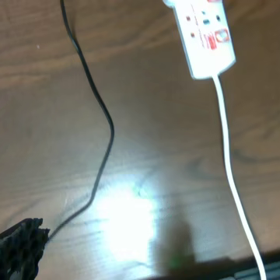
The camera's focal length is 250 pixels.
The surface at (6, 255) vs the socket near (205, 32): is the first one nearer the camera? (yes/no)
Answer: Yes.
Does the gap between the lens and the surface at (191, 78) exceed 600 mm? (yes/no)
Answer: No.
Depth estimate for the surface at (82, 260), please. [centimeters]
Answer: Approximately 43.7 cm.
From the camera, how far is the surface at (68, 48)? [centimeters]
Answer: Around 37.0 cm.
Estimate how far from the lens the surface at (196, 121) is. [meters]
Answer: 0.385 m or so.
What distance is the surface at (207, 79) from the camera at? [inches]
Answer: Estimated at 14.6 in.
